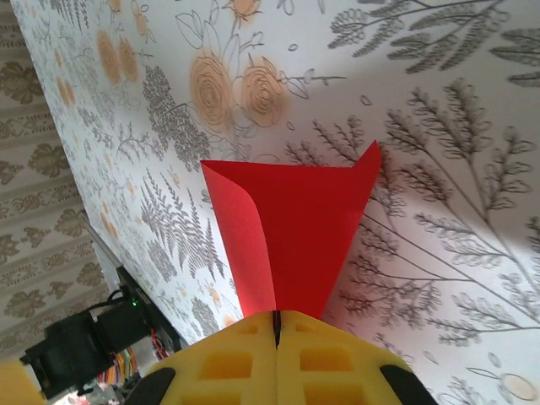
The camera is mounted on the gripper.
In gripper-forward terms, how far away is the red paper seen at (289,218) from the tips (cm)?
2.0 cm.
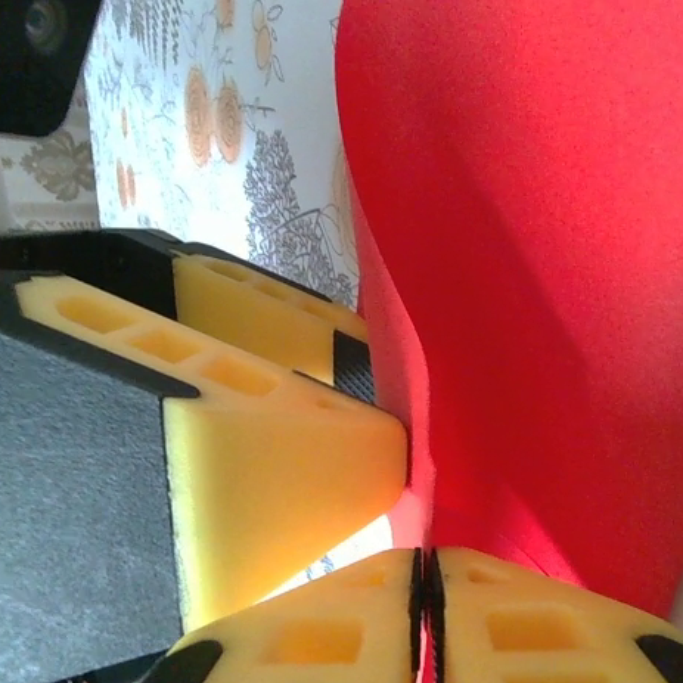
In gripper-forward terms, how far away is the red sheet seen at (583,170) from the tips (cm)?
1.4 cm.
